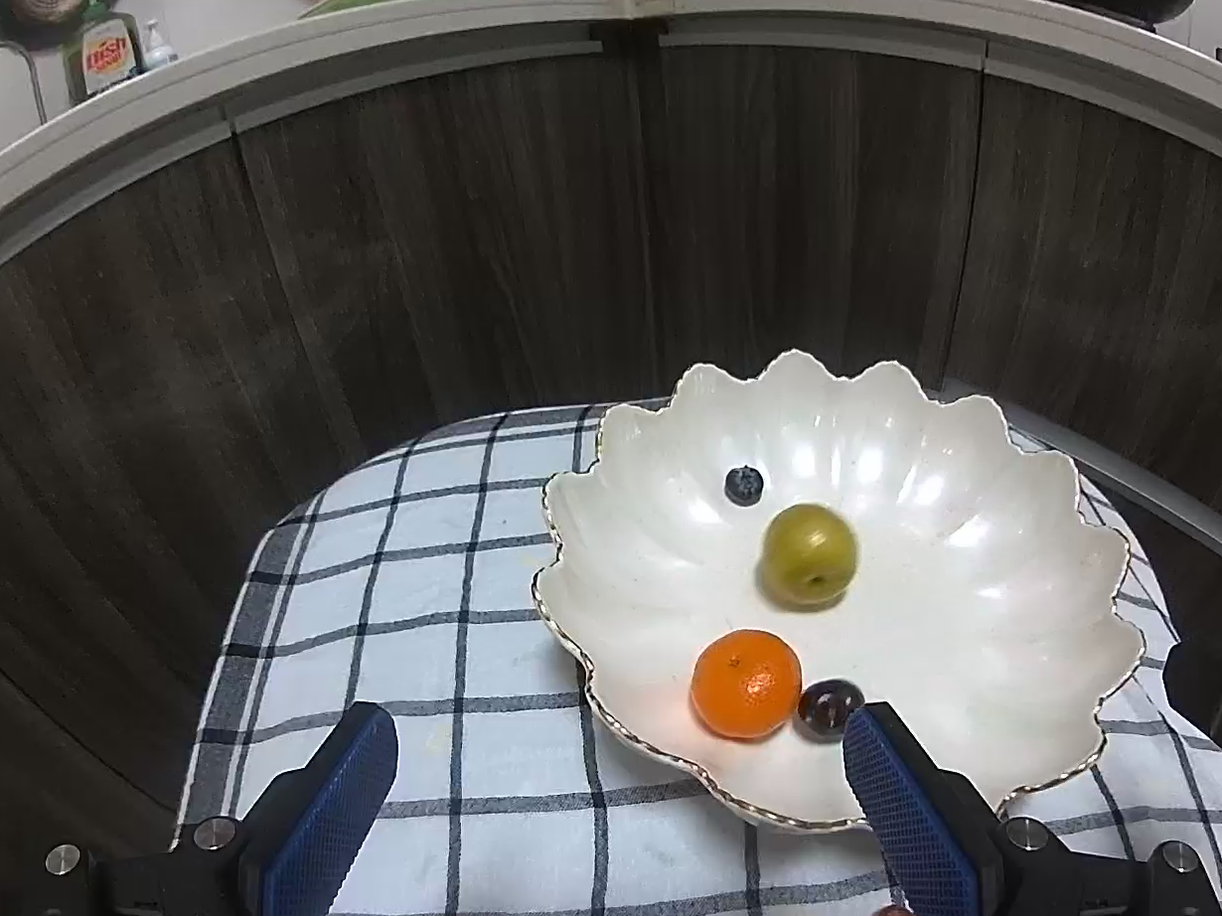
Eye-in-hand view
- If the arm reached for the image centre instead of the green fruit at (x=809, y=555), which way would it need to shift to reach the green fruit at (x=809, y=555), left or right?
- Right.
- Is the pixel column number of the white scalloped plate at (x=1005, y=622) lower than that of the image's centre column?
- No.
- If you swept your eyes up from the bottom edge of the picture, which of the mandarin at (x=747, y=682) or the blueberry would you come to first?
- The mandarin.
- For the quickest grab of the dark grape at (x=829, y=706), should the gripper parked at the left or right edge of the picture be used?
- Right.
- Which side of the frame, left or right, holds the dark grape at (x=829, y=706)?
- Right.
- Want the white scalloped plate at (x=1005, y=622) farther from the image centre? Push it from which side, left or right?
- Left.
